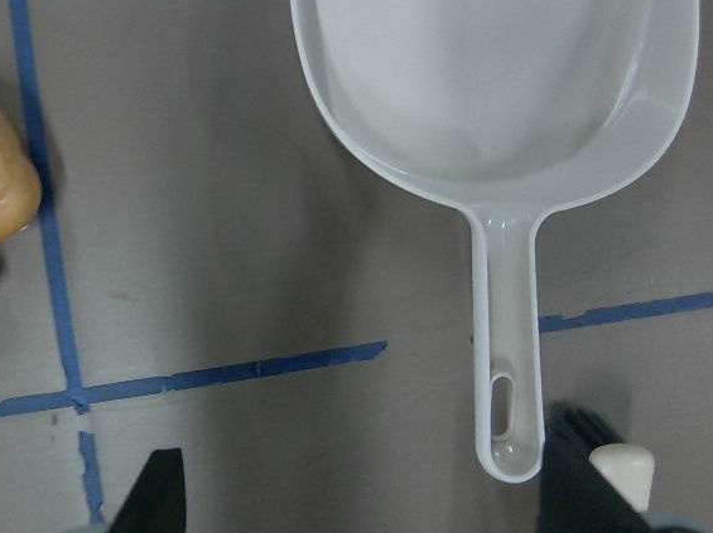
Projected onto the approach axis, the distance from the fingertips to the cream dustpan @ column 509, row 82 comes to 21 cm.
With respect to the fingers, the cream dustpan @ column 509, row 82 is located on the right.
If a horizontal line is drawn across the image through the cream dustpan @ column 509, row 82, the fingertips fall below it.
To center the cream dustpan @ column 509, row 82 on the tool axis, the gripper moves 10 cm right and 14 cm up.
